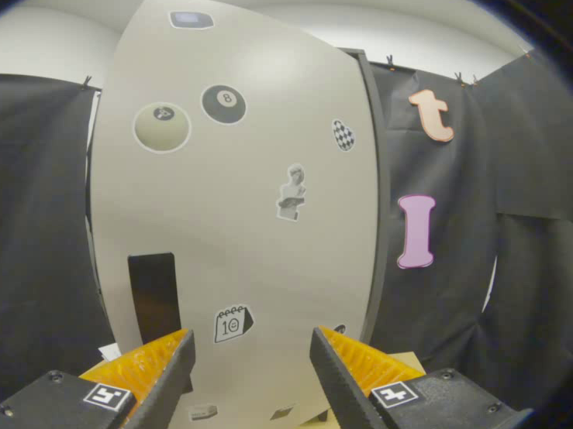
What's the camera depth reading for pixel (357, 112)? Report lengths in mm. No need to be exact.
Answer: around 327 millimeters
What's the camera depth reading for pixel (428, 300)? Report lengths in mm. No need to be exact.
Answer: around 859 millimeters
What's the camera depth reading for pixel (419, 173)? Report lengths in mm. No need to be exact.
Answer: around 868 millimeters
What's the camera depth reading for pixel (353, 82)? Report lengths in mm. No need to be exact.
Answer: around 329 millimeters
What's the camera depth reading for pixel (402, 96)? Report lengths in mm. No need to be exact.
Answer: around 884 millimeters
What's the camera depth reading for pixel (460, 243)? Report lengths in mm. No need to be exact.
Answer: around 844 millimeters
